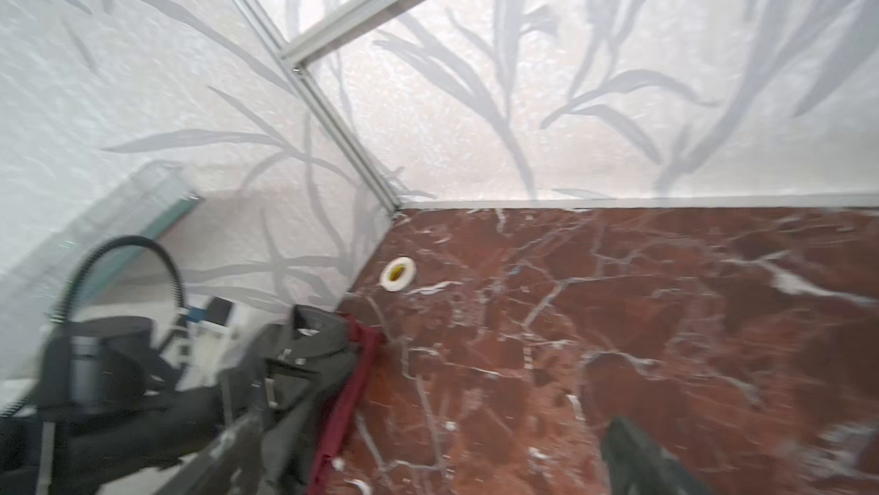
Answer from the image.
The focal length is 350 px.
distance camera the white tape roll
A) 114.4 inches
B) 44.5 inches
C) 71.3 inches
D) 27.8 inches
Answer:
D
